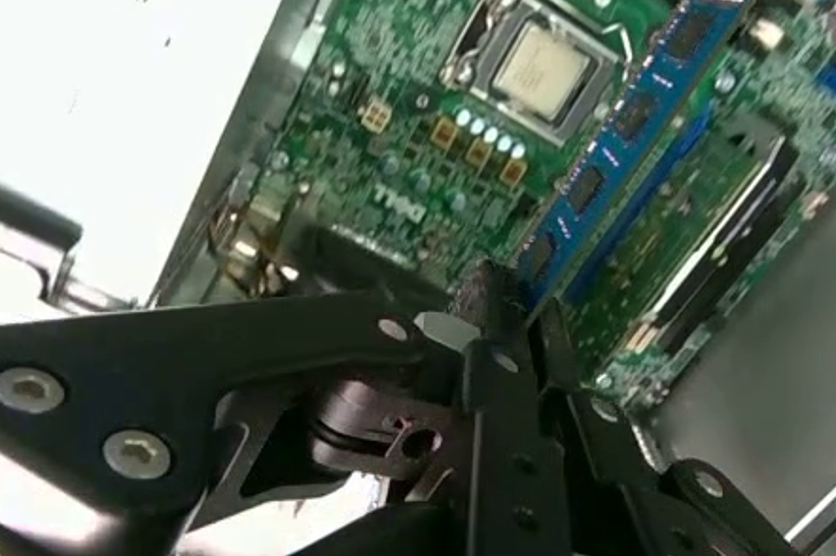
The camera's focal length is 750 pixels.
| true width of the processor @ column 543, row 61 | 3.6 cm |
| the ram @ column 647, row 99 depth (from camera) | 15.2 cm |
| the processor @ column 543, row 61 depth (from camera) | 32.3 cm |
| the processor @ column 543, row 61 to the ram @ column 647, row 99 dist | 18.8 cm |
